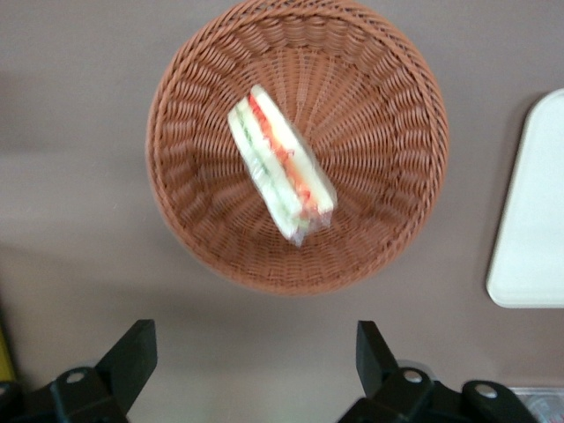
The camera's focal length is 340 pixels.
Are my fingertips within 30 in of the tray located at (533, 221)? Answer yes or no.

Yes.

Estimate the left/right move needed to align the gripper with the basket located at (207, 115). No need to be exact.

Left: 3 in.

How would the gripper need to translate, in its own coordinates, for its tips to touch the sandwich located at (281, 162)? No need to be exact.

Right: 0 in, up: 3 in, forward: 5 in.

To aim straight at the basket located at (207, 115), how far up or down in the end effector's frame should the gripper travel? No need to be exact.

Up: 5 in.

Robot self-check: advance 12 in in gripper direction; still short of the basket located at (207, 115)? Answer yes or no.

No.

